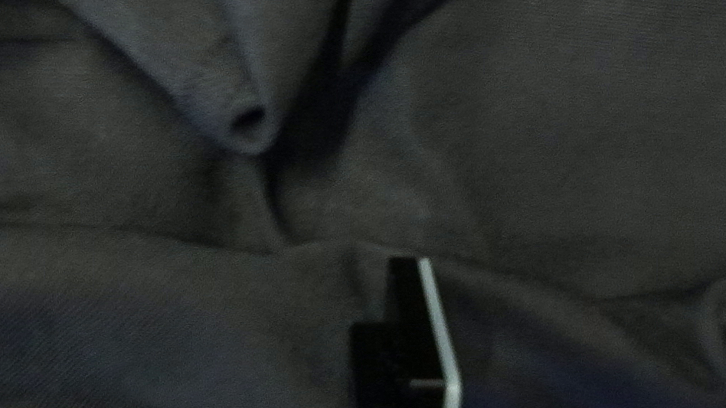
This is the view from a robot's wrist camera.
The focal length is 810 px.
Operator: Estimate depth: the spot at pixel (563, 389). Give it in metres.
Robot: Roughly 0.150 m
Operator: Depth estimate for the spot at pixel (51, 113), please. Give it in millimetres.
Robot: Roughly 130 mm
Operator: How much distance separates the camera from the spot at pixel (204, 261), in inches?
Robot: Roughly 5.4 in
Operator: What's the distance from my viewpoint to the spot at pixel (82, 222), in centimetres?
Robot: Roughly 13.3 cm
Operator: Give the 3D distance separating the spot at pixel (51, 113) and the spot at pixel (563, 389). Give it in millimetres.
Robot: Roughly 103 mm
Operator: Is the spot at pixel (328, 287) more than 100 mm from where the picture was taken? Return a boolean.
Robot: True
